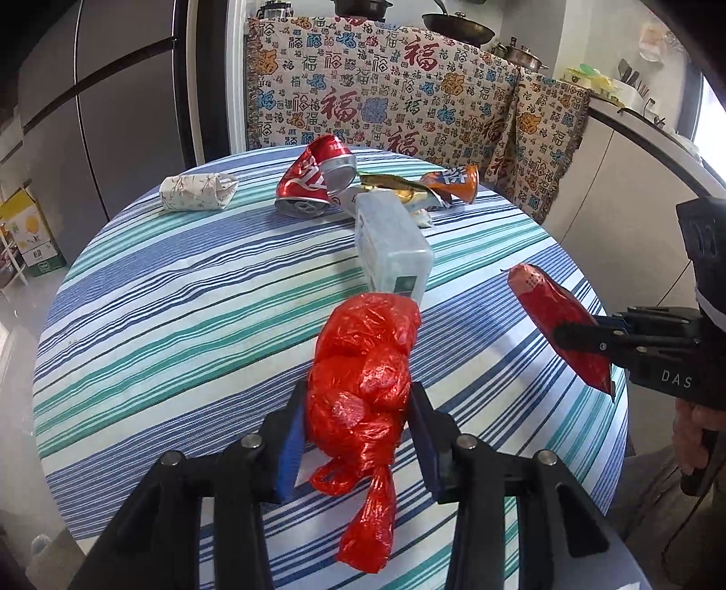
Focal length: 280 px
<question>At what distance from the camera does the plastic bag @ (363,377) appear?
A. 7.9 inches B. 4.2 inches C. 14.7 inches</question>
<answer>B. 4.2 inches</answer>
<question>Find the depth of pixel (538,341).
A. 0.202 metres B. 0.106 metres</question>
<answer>A. 0.202 metres</answer>
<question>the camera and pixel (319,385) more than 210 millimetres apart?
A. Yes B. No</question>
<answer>B. No</answer>
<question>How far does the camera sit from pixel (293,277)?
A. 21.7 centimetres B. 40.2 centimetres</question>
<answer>A. 21.7 centimetres</answer>
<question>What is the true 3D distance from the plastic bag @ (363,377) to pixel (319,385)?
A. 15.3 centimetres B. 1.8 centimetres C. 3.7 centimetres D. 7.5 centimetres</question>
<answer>B. 1.8 centimetres</answer>
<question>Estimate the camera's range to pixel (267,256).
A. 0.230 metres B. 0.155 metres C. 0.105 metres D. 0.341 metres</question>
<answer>A. 0.230 metres</answer>
